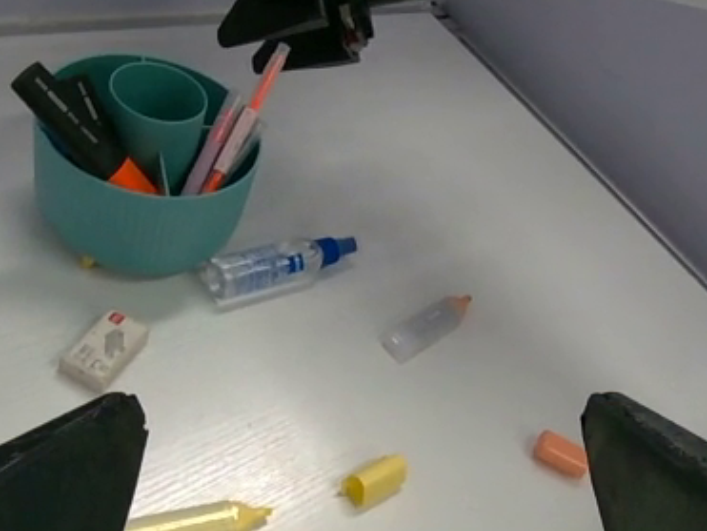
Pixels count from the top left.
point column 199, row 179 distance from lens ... 51.5 centimeters
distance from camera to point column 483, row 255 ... 68.8 centimeters
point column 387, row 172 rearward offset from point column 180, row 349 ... 21.1 centimeters
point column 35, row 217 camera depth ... 54.7 centimeters
